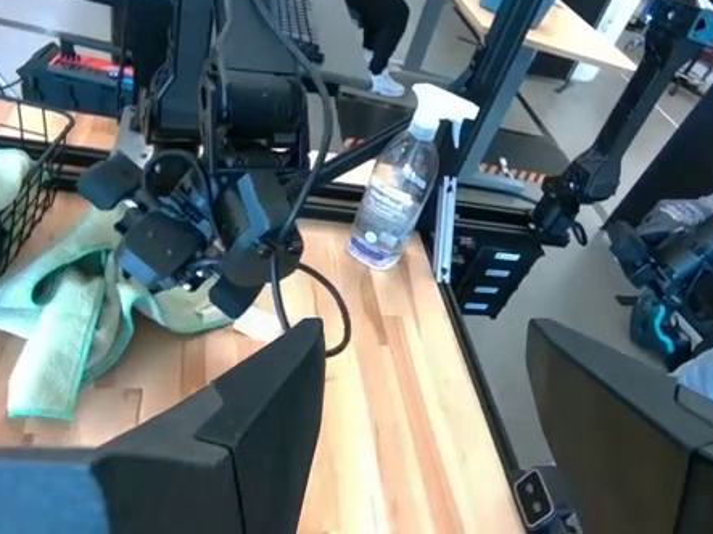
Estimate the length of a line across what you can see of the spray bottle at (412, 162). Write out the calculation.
Actual size ≈ 25.3 cm
Opposite edges: (363, 262), (448, 92)
Size in pixels = sqrt((448 - 363)^2 + (262 - 92)^2) = 190 px
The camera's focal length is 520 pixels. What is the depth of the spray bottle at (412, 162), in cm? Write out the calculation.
Distance from the camera = focal length * actual size / size in pixels = 520 * 25.3 / 190 = 69.2 cm
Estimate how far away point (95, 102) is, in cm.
167.8
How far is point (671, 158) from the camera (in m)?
2.525
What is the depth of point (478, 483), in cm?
53.1
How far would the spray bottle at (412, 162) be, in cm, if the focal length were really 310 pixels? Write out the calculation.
Distance from the camera = focal length * actual size / size in pixels = 310 * 25.3 / 190 = 41.3 cm
